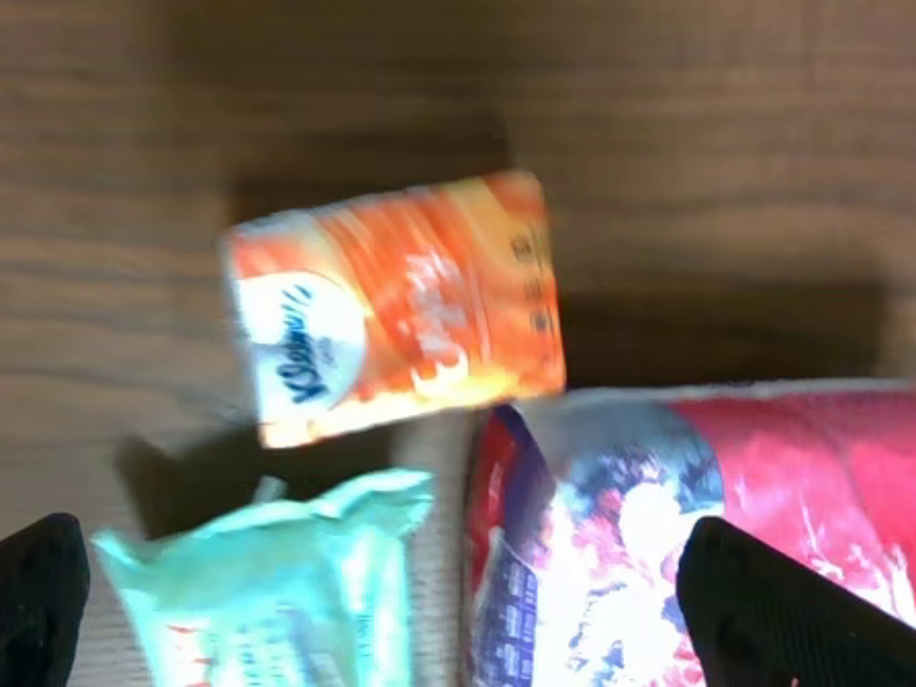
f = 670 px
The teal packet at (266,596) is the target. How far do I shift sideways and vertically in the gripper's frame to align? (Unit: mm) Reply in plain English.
In the tool frame, pointing the fingers straight at the teal packet at (266,596) calls for a shift of 24 millimetres left and 49 millimetres down.
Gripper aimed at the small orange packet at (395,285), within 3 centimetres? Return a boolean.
true
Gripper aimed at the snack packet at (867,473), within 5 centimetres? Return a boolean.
false
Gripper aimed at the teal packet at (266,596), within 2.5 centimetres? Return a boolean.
false
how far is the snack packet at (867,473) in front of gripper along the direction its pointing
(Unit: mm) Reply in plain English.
Depth-wise, along the approach, the snack packet at (867,473) lies in front of the fingers by 36 millimetres.
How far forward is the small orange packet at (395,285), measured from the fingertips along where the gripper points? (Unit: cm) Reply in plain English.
The fingertips would draw level with the small orange packet at (395,285) after a forward move of 6.2 centimetres.
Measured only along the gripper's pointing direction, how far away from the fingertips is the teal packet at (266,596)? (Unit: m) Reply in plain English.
Along the gripper's pointing direction, the teal packet at (266,596) lies ahead of the fingertips by 0.036 metres.
